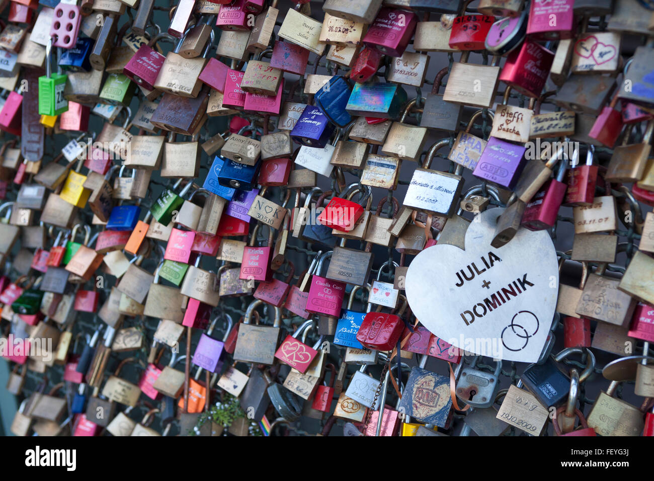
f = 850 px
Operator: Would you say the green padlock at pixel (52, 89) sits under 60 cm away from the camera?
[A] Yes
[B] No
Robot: [B] No
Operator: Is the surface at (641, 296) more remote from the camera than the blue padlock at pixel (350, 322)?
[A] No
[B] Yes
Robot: [A] No
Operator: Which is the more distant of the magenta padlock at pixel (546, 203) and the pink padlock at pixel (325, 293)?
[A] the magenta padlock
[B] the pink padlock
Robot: [B] the pink padlock
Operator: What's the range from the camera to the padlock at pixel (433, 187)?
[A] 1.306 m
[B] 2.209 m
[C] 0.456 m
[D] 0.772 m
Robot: [D] 0.772 m
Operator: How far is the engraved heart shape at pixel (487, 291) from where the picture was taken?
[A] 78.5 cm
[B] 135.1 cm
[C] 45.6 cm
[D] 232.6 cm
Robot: [A] 78.5 cm
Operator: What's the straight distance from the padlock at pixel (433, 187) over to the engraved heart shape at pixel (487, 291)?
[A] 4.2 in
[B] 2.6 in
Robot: [A] 4.2 in
